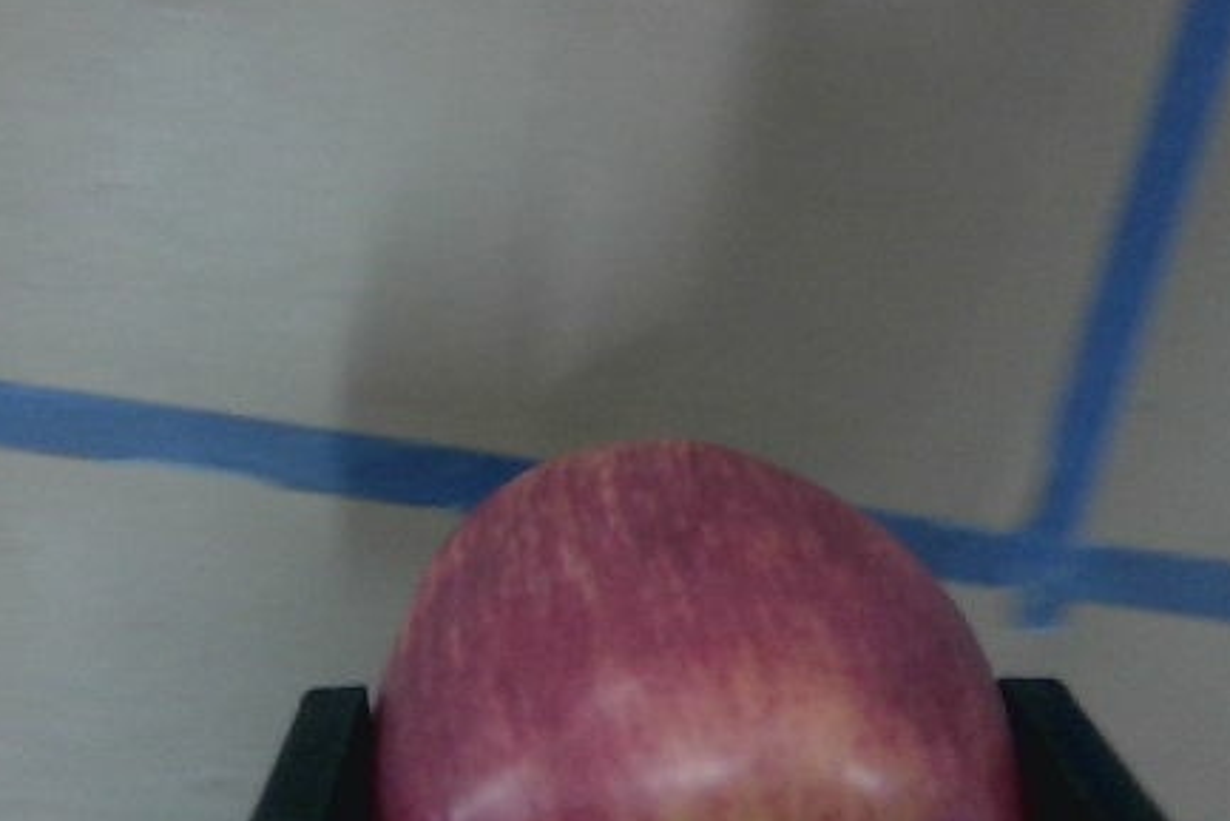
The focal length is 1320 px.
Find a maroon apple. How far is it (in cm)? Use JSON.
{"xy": [686, 705], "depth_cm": 12.3}
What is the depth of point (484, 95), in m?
0.20
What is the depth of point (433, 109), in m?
0.20
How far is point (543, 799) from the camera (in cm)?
12.3
